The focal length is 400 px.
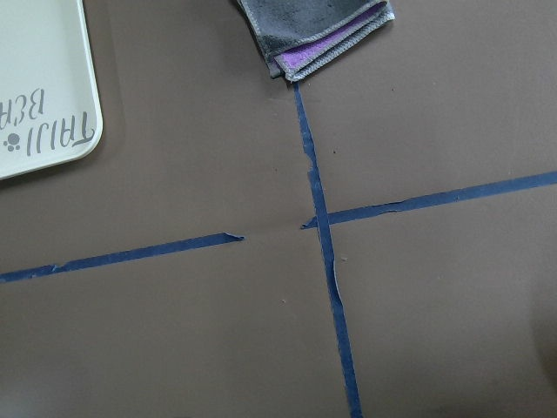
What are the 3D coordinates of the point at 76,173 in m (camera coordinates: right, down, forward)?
(-0.205, -0.034, 0.405)

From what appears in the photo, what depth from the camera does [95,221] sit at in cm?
39.9

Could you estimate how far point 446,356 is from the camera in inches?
13.14

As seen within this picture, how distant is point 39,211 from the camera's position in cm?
41.0

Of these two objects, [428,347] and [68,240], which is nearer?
[428,347]

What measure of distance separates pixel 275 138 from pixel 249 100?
0.044 m

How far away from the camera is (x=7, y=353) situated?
1.339 ft

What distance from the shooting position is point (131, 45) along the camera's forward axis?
40.3 centimetres

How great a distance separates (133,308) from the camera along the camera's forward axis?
38.6 centimetres

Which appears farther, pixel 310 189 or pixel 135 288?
pixel 135 288

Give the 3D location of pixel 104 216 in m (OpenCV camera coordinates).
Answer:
(-0.172, 0.009, 0.397)

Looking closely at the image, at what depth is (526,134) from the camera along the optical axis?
0.333 metres

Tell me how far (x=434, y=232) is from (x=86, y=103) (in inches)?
13.99

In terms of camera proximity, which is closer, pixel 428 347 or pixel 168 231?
pixel 428 347

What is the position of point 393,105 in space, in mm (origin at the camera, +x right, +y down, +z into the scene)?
(100, -89, 353)

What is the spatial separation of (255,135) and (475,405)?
29.6cm

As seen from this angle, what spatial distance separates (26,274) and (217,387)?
227mm

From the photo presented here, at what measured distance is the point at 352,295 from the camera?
35.0 centimetres

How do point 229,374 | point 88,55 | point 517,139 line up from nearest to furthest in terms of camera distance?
point 517,139
point 229,374
point 88,55

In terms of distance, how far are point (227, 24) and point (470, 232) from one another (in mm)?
291

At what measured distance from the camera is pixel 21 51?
1.393 ft

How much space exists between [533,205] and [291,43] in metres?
0.246

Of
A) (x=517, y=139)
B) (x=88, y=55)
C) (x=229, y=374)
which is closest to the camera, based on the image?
(x=517, y=139)
